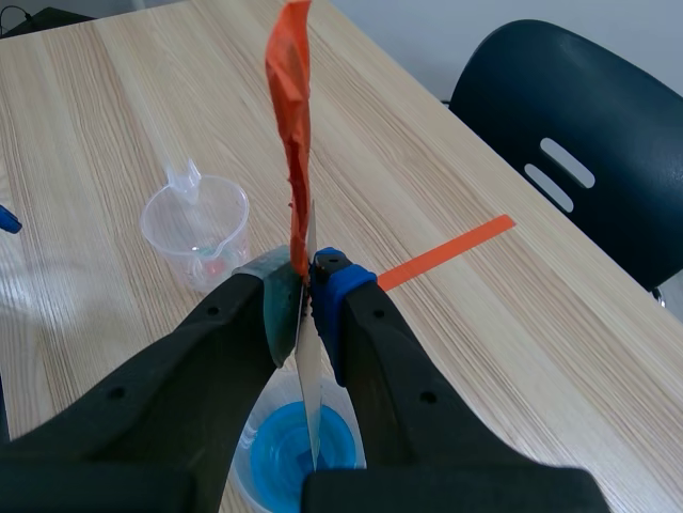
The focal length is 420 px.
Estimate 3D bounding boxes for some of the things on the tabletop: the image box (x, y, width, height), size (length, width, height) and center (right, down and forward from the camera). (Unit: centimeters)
1. clear plastic cup: [140, 160, 110, 133]; [9.7, 9.6, 9.2]; [-13.1, -1.5, 40.7] cm

